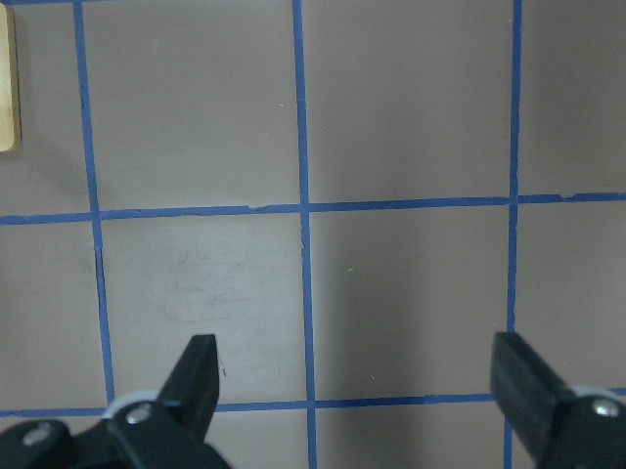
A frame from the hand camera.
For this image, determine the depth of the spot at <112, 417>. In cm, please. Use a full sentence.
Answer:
In this image, the depth of the spot at <112, 417> is roughly 9.8 centimetres.
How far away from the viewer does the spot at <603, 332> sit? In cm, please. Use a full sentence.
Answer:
In camera coordinates, the spot at <603, 332> has a depth of 54.3 centimetres.
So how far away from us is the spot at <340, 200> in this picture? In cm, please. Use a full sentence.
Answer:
Looking through the camera, the spot at <340, 200> is about 52.0 centimetres away.
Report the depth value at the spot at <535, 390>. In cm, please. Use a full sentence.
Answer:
The spot at <535, 390> sits 11.4 centimetres from the camera.
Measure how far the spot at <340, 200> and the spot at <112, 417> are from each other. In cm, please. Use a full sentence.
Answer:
Measured point to point, the spot at <340, 200> and the spot at <112, 417> are 43.4 centimetres apart.
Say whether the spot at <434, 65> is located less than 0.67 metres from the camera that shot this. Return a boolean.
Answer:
True
